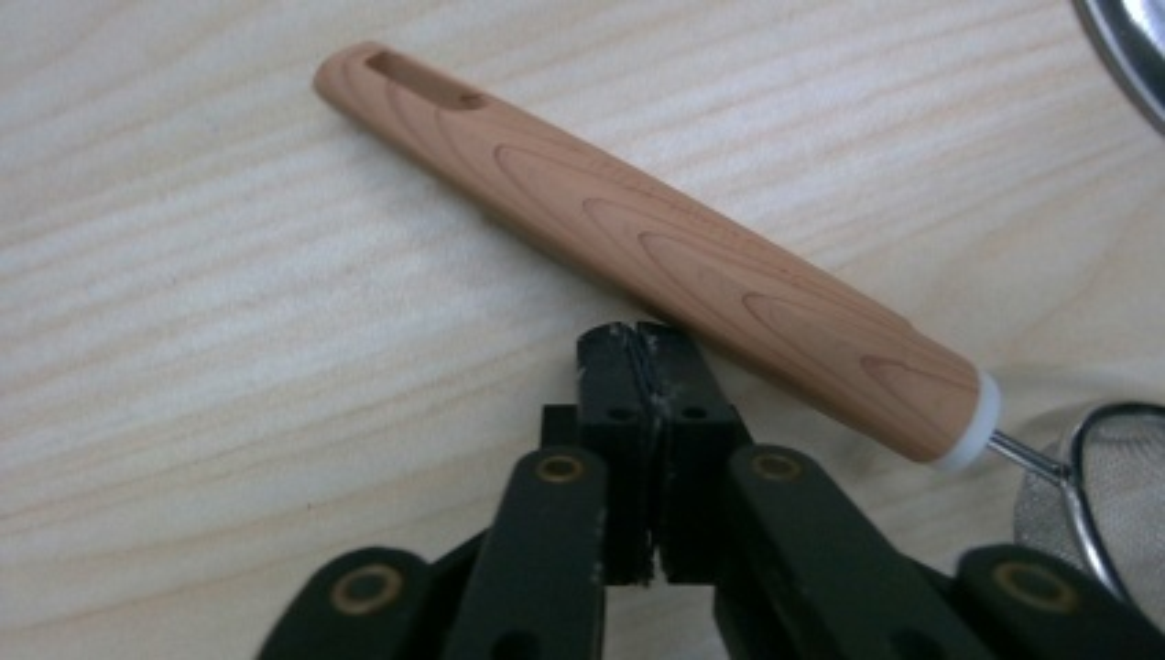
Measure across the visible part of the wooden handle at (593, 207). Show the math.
Physical span ≈ 13.6 cm
Opposite edges: (333, 56), (986, 435)
Apparent span = √((986 - 333)² + (435 - 56)²) = 755 px
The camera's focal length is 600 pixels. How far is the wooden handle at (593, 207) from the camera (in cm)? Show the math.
Distance = focal length × physical span / apparent span = 600 × 13.6 / 755 = 10.8 cm
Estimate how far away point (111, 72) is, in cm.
12.0
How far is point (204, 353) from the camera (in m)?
0.12
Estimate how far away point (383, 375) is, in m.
0.12
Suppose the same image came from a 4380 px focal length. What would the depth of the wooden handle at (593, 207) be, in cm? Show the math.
Distance = focal length × physical span / apparent span = 4380 × 13.6 / 755 = 78.9 cm
